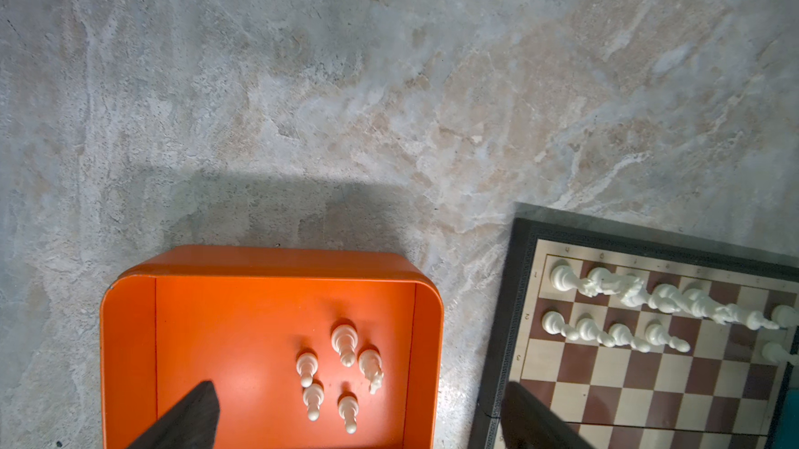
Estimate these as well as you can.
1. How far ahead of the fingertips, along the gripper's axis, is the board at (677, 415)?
Looks like 0.100 m.
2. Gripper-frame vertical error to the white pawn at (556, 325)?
The TCP, moving up or down in the gripper frame to center on the white pawn at (556, 325), needs to go 0.079 m down.
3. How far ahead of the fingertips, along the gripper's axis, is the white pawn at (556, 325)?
Looks like 0.107 m.
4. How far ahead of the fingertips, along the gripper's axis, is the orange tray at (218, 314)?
Looks like 0.105 m.
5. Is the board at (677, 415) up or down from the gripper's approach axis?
In the gripper's frame, pointing straight at the board at (677, 415) requires the gripper to move down.
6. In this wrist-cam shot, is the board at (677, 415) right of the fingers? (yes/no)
Yes
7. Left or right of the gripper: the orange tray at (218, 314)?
Hmm, left.
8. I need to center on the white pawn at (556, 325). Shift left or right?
That's right.
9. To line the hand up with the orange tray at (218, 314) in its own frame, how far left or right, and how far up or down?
It's 0.097 m to the left and 0.064 m down in the gripper's frame.
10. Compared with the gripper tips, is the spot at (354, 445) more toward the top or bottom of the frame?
The spot at (354, 445) is closer to the bottom edge than the gripper tips.
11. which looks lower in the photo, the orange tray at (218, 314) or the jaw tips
The jaw tips are lower in the photo.
